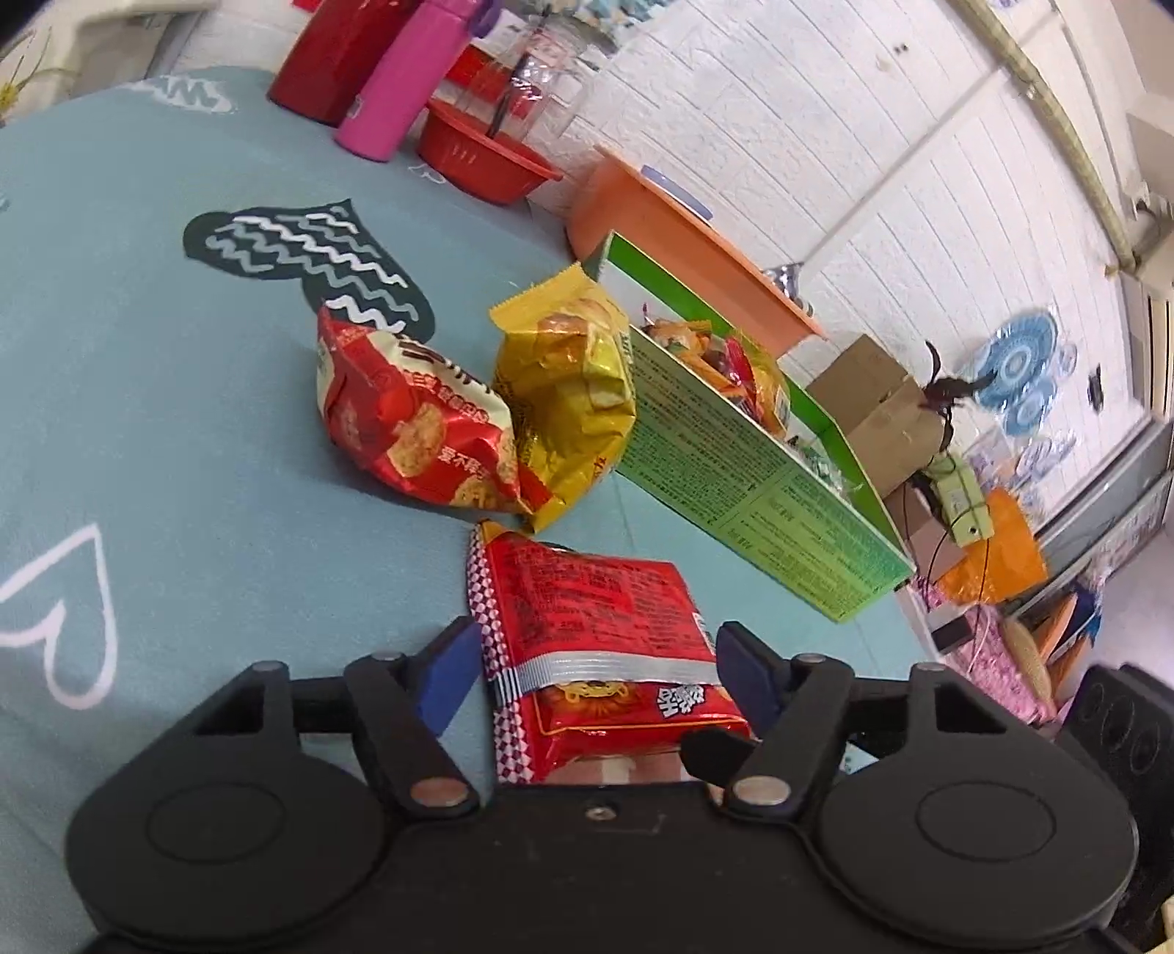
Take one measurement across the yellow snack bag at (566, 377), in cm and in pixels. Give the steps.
True size ≈ 7.9 cm
Edges: (543, 282), (592, 484)
Size in pixels = √((592 − 543)² + (484 − 282)²) = 208 px
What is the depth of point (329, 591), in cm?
14.0
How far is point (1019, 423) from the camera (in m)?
1.16
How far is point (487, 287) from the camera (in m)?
0.34
